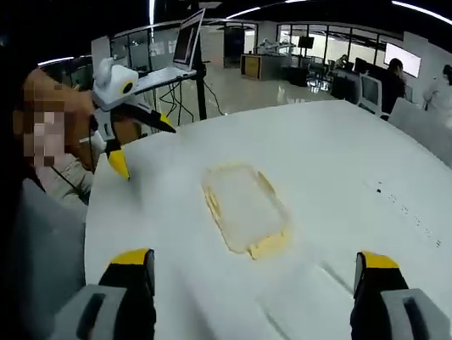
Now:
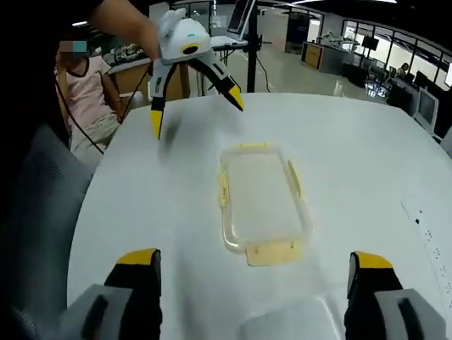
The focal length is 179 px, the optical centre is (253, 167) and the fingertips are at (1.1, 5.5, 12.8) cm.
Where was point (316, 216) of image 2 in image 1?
[293, 208]
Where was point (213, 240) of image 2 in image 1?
[218, 248]
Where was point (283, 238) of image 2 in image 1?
[273, 231]
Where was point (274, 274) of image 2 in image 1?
[275, 259]
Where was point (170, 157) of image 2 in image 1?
[153, 192]
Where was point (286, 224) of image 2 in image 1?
[271, 220]
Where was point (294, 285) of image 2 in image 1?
[294, 262]
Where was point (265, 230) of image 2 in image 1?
[257, 230]
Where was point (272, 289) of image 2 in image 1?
[278, 270]
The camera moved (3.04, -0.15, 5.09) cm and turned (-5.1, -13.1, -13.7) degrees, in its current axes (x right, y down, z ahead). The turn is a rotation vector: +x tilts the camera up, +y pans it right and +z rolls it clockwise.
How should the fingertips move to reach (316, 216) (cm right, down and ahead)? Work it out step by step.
Same point in image 1: (293, 208)
Lens distortion: too large to triangulate
Depth ≈ 23.1 cm
Right of the camera ≈ 8.8 cm
Down from the camera ≈ 6.8 cm
Offset = (right, down, depth) − fingertips = (8.8, 6.8, 23.1) − (1.1, 5.5, 12.8) = (7.7, 1.3, 10.3) cm
Would closing now pinch that exact spot? no
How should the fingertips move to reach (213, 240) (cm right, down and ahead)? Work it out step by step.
Same point in image 1: (218, 248)
Lens distortion: small
With the camera's turn undone = (218, 248) rotated by (5.1, 13.1, 13.7) degrees = (244, 223)
Disparity in x = 244 − 213 = 31 px
Pixels from centre = 244 − 253 = -9 px
Depth = (focal length × move right − pixels from centre × move ahead) / disparity = (179 × 3.04 − (-9) × 5.09) / 31 = (544.16 − (-45.81)) / 31 = 589.97 / 31 = 19.0 cm
Right of the camera ≈ -4.6 cm
Down from the camera ≈ 8.5 cm
Offset = (right, down, depth) − fingertips = (-4.6, 8.5, 19.0) − (1.1, 5.5, 12.8) = (-5.7, 3.0, 6.2) cm
Would closing now pinch that exact spot? no
